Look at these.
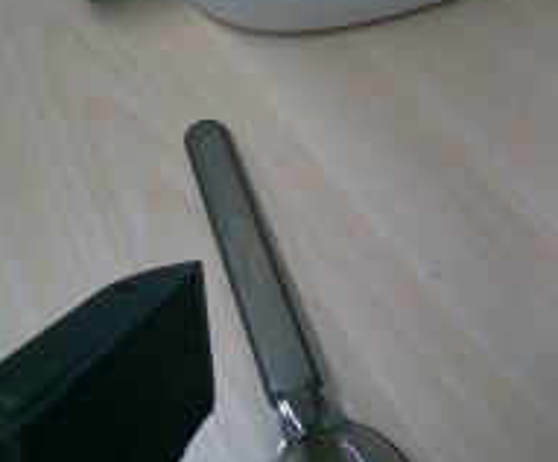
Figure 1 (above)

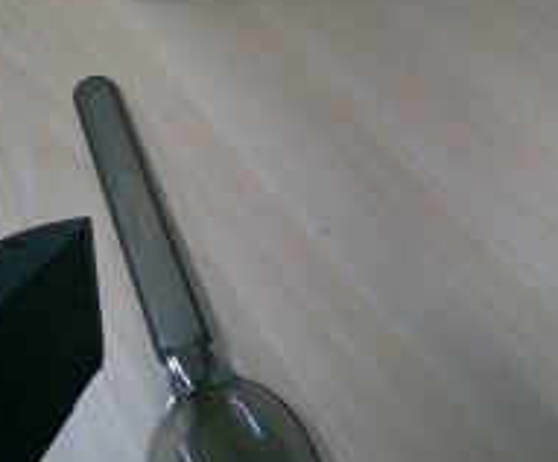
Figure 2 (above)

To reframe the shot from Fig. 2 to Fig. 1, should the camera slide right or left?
left

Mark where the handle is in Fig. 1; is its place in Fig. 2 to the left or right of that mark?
left

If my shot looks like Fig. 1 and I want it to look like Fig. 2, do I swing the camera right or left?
right

